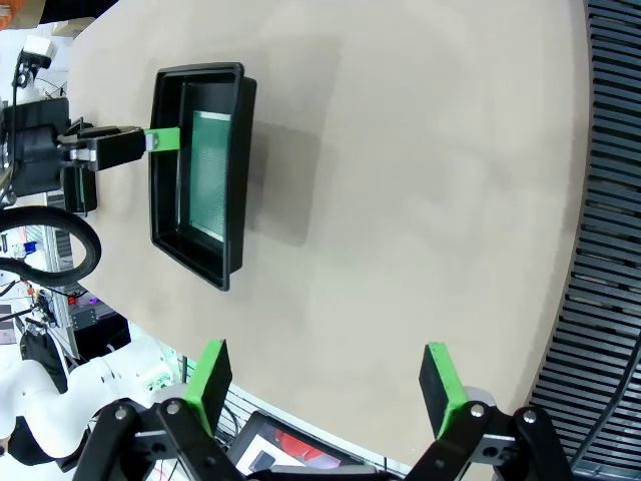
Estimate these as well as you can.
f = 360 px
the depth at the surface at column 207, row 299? approximately 438 millimeters
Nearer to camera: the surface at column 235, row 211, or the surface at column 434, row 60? the surface at column 434, row 60
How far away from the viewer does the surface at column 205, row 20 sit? approximately 352 millimeters
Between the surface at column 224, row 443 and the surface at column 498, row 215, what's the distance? approximately 791 millimeters
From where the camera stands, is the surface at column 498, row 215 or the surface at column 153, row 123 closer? the surface at column 498, row 215
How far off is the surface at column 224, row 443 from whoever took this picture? approximately 749 millimeters
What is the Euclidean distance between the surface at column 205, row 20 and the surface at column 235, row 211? approximately 260 millimeters
